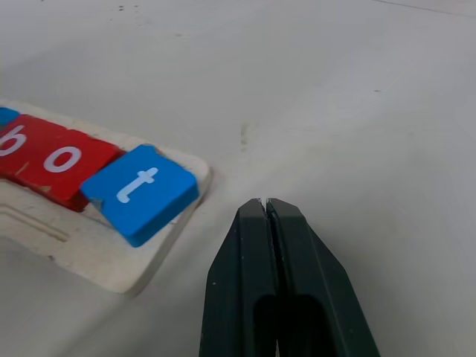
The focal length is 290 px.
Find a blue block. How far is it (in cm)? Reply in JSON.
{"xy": [143, 190], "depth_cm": 10.2}
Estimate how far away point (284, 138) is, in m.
0.125
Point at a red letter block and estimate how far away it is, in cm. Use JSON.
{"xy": [47, 158], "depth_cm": 11.7}
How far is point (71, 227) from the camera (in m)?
0.102
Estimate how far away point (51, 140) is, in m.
0.124
